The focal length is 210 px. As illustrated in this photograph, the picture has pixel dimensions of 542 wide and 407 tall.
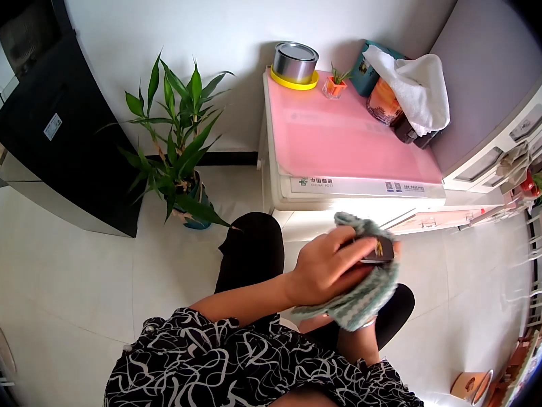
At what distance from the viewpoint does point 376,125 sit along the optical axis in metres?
0.418

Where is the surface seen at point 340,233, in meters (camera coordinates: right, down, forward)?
(0.076, 0.033, 0.217)

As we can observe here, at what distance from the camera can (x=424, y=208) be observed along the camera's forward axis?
0.468m

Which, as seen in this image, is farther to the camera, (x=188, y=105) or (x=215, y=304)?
(x=188, y=105)

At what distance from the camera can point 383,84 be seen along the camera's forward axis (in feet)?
1.196

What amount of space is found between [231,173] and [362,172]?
0.949 meters

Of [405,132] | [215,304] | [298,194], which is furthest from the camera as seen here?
[405,132]

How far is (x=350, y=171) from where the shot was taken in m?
0.357

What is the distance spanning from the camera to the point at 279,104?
39.7cm

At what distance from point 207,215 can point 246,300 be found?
182mm

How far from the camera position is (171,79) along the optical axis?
1.146 feet

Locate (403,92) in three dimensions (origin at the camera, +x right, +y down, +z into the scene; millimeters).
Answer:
(274, -225, 314)

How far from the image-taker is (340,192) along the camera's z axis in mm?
339

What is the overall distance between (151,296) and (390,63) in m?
1.066

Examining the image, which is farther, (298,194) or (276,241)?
(276,241)

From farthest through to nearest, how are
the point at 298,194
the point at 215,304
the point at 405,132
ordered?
the point at 405,132
the point at 298,194
the point at 215,304

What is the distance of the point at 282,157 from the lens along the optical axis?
1.130 ft

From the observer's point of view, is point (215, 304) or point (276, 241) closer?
point (215, 304)

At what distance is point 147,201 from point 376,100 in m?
0.886

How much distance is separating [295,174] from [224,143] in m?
0.543

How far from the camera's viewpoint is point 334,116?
407 millimetres

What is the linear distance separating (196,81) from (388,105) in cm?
41.7

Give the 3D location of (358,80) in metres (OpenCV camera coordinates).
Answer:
(0.235, -0.323, 0.446)
